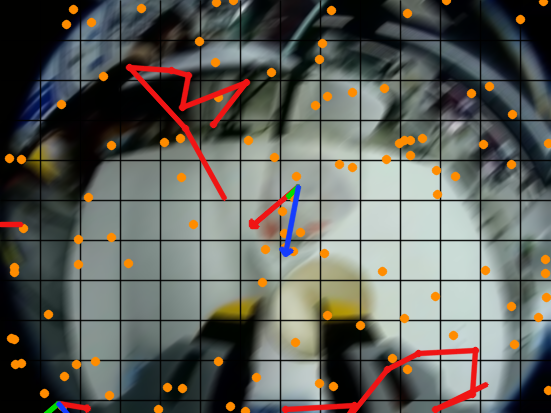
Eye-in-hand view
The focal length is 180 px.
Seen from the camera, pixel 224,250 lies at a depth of 19.0 cm.
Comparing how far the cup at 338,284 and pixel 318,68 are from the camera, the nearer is the cup at 338,284.
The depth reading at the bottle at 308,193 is 9.1 cm.
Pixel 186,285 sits 15.8 cm from the camera.
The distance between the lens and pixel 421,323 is 17.9 cm.
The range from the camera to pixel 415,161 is 47.5 cm.
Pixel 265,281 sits 18.2 cm from the camera.
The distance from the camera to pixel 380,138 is 243.6 cm.
